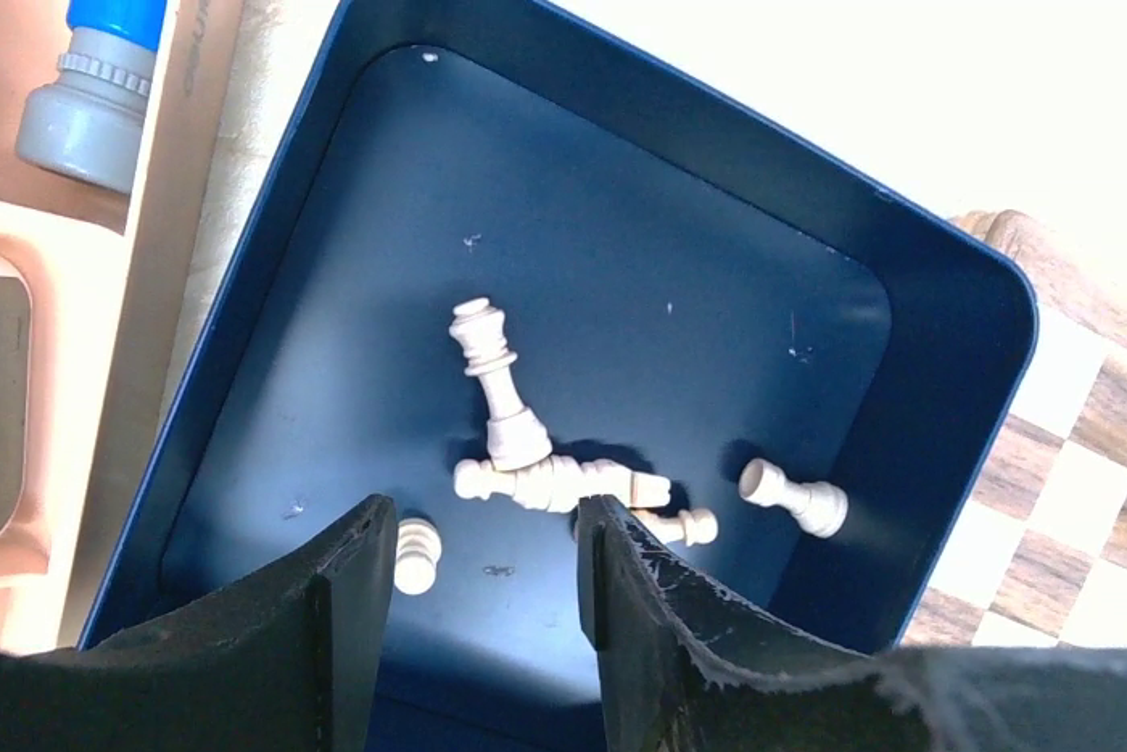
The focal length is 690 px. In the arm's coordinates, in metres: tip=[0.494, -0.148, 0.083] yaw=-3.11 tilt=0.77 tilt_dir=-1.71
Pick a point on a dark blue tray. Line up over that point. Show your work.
Dark blue tray: pixel (755, 313)
Going straight down, the gripper lands at: (474, 466)
Offset right in the image ≈ 0.089 m
Offset up in the image ≈ 0.045 m
Image right, in the arm's axes = (cos(yaw), sin(yaw)) = (cos(-3.11), sin(-3.11)) = (-1.000, -0.032)
Image up, in the arm's axes = (-sin(yaw), cos(yaw)) = (0.032, -1.000)
Move = offset right · image right + offset up · image up = 0.089 · (-1.000, -0.032) + 0.045 · (0.032, -1.000) = (-0.088, -0.048) m
Goal = tip + move = (0.494, -0.148) + (-0.088, -0.048) = (0.406, -0.196) m
Length of the move = √((-0.088)² + (-0.048)²) = 0.100 m
Lined up already (within 0.02 m)? 0.100 ≥ 0.02, so no
